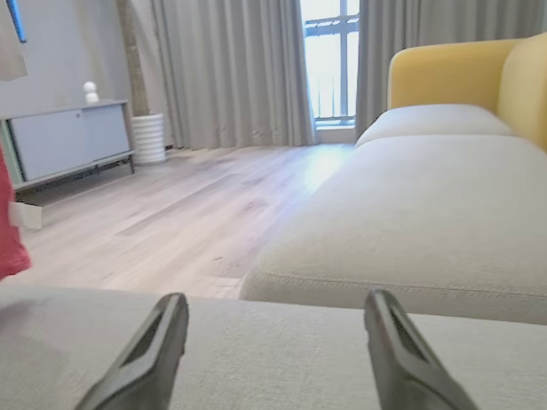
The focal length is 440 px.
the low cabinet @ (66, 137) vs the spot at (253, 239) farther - The low cabinet @ (66, 137).
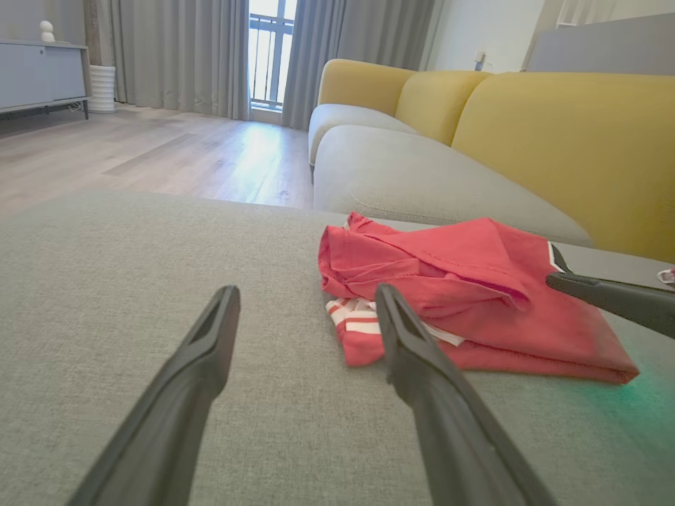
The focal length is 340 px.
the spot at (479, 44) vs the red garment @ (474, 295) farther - The spot at (479, 44).
